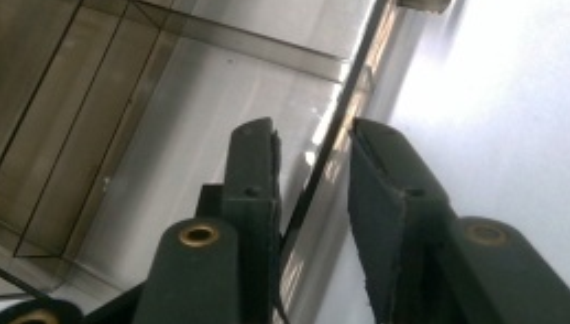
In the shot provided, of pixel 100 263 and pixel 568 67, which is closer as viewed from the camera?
pixel 568 67

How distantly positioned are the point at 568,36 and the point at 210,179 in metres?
0.095

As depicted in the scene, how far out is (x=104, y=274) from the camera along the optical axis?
13.2 cm

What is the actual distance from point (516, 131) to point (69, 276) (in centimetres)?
12.5

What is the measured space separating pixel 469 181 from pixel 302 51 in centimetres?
5.4

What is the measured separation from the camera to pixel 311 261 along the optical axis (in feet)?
0.333

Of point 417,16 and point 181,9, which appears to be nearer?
point 417,16

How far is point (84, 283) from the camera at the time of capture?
13.4 centimetres

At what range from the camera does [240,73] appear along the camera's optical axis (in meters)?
0.134

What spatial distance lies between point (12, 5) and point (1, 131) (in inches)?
1.05

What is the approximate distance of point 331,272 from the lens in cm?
10.2

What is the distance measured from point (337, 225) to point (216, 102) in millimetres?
54

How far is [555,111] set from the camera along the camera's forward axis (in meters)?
0.112

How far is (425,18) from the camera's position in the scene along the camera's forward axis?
120 mm

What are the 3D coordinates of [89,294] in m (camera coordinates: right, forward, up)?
(-0.053, 0.130, -0.036)

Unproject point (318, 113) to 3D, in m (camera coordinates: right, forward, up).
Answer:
(0.008, 0.121, 0.012)

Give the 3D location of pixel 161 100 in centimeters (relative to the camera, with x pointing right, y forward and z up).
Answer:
(-3.6, 13.8, 1.8)

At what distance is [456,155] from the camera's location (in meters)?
0.115

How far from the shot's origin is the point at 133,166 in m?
0.137

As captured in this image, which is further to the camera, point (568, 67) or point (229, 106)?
point (229, 106)

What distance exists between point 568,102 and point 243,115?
0.260ft
